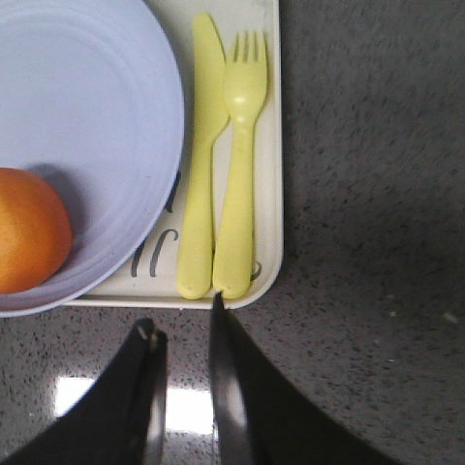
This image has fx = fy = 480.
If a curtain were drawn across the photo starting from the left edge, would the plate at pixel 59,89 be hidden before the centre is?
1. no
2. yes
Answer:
2. yes
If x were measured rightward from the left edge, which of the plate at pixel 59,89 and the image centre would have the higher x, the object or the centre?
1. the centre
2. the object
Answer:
1. the centre
